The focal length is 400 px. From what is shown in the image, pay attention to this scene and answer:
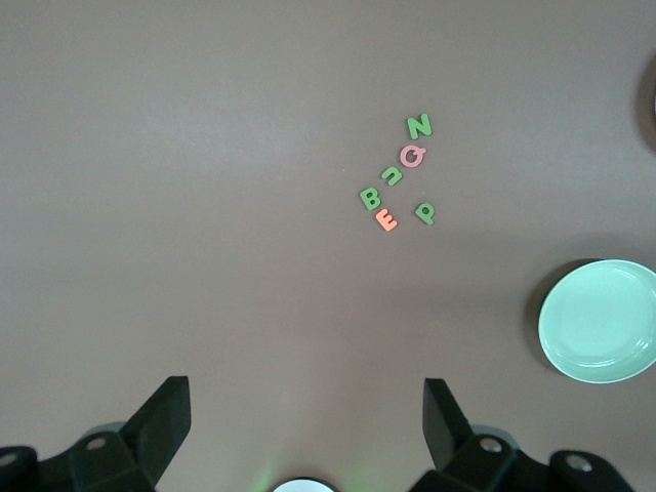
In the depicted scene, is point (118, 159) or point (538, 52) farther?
point (118, 159)

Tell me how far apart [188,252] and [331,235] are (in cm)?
23.8

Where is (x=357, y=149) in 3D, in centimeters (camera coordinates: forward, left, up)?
(60.3, -3.9, 15.4)

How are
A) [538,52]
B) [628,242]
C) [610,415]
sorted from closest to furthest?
[538,52] < [628,242] < [610,415]

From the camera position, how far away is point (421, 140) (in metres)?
0.595

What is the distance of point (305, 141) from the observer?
60.6cm

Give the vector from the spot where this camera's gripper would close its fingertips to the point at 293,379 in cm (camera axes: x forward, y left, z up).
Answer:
(51.6, 5.4, -15.9)

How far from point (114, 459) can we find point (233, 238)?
1.834 ft

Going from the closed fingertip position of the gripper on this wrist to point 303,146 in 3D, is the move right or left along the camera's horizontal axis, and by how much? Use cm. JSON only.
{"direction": "left", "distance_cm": 3.2}

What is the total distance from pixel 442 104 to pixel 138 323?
0.609 metres

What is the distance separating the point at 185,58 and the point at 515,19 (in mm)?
484

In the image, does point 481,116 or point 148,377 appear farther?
point 148,377

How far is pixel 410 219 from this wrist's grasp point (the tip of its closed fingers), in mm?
485

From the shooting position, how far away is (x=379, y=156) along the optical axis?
1.978 feet

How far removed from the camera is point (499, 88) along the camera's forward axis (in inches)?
22.59

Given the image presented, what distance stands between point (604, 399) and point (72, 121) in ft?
3.189

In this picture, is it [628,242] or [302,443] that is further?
[302,443]

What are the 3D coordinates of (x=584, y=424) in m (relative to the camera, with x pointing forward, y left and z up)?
(0.659, -0.425, -0.292)

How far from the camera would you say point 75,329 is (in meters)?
0.690

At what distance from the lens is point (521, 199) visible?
1.969ft

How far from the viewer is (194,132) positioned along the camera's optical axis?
0.615 m

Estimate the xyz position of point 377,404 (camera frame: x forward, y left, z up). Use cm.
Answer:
(67.8, -7.9, -26.3)

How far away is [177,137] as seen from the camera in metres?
0.618

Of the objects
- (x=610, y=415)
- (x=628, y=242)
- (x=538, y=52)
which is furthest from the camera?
(x=610, y=415)

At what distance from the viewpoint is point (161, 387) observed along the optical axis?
138 mm

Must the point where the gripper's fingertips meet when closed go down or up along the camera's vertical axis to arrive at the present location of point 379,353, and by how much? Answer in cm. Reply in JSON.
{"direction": "down", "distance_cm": 10.9}

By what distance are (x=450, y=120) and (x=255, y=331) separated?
0.455 meters
